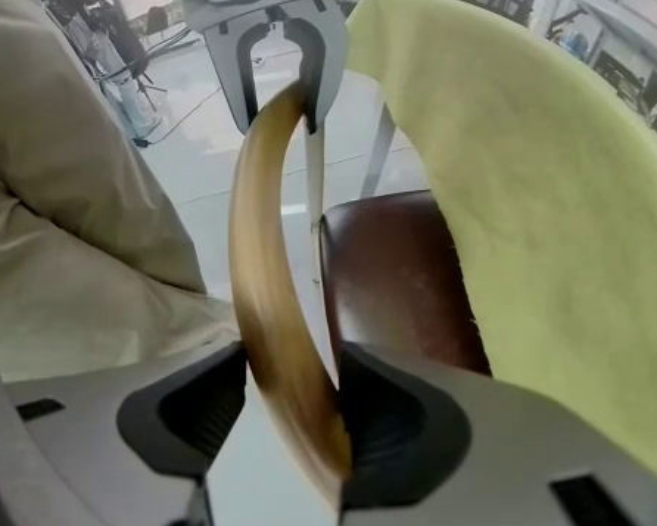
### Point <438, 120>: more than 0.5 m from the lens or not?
no

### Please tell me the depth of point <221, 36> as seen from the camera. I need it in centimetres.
It's about 9.9 cm away.

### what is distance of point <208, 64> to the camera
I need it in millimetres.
1632 mm or so.

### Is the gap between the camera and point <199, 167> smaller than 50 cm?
no

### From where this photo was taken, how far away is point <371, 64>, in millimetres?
About 321 mm.

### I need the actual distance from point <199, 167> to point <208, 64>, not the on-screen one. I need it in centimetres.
Roughly 179.1 cm in a straight line.

